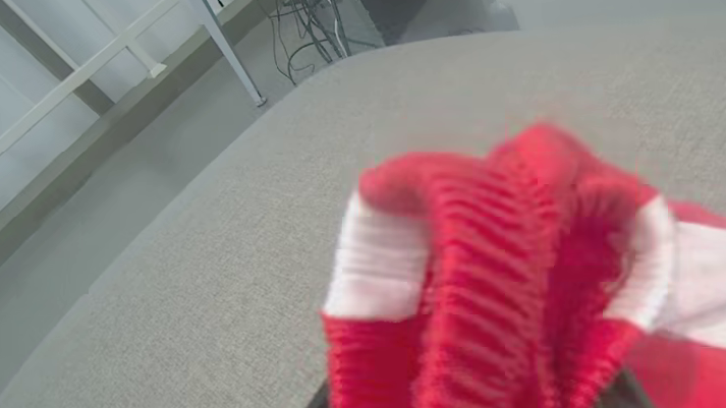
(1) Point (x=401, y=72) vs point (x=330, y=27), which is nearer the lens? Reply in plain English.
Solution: Point (x=401, y=72) is closest.
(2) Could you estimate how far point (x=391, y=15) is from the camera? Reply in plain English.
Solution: About 1418 mm.
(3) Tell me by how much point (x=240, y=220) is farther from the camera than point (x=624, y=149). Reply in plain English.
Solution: Depth difference is 181 mm.
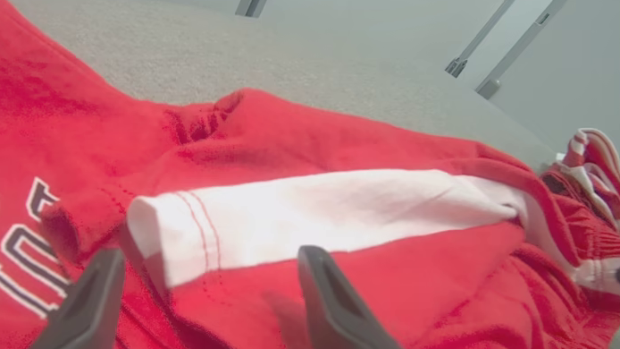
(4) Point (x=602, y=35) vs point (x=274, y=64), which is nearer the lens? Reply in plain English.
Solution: Point (x=274, y=64) is closest.
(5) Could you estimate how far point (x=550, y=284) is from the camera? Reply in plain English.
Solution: About 242 mm.
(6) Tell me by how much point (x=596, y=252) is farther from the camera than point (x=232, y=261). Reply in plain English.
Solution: Depth difference is 154 mm.
